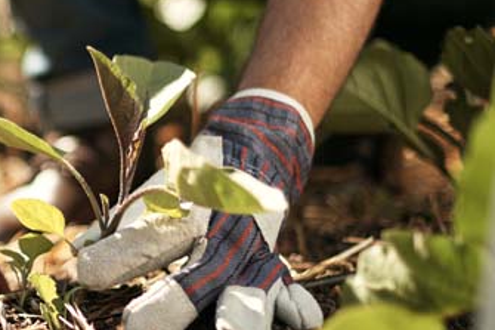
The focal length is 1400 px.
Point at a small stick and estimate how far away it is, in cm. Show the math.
Position in the image: (334, 259)
Edges: (294, 280), (374, 238)
Size in pixels = √((374 − 294)² + (280 − 238)²) = 90 px
Real size ≈ 6.8 cm
Distance from the camera = focal length × real size / size in pixels = 1400 × 6.8 / 90 = 105.8 cm
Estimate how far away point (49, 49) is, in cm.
141.1
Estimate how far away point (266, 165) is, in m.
0.972
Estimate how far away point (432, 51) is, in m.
1.399
